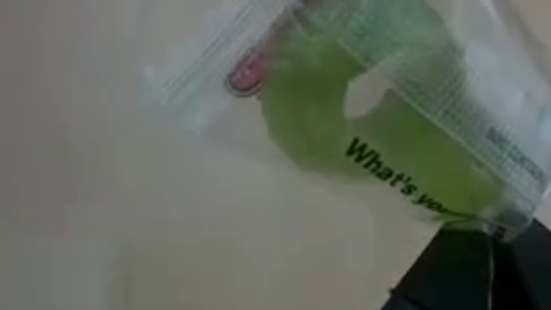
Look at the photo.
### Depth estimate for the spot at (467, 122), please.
Estimated at 97 millimeters.

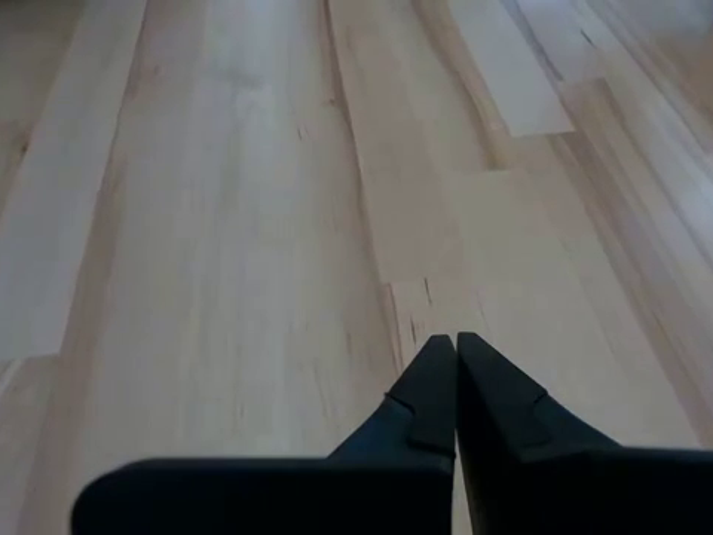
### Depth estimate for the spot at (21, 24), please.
Estimated at 371 millimeters.

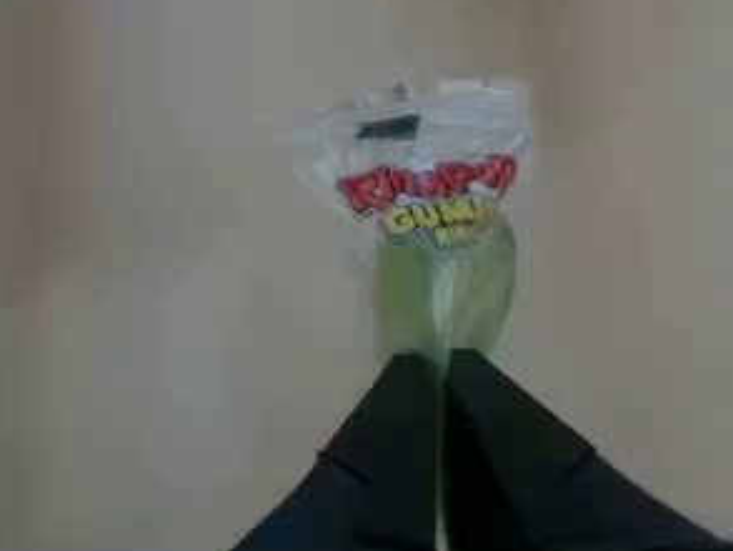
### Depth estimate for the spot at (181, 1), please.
Estimated at 192 millimeters.

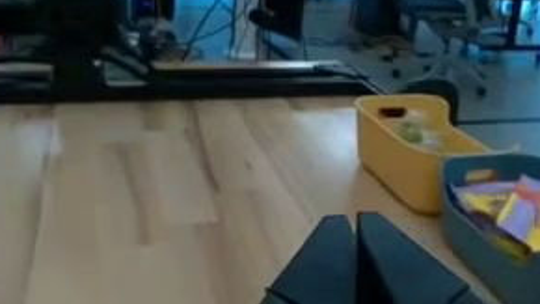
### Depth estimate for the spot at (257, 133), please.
Estimated at 663 millimeters.

